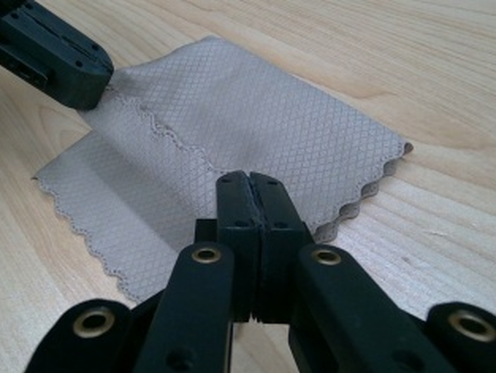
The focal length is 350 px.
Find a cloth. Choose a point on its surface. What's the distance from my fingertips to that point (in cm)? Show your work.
Where the fingertips would meet: at (245, 210), depth ≈ 11.2 cm
Cloth: at (203, 115), depth ≈ 16.5 cm
Forward = object depth - fingertip depth = 16.5 - 11.2 = 5.3 cm
Right of the fingertips ≈ -1.6 cm
Down from the fingertips ≈ -4.2 cm
Distance = √(forward² + right² + down²) = √(5.3² + (-1.6)² + (-4.2)²) = 6.9 cm
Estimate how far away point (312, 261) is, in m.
0.069
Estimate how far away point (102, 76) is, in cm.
13.6
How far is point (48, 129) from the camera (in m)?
0.201
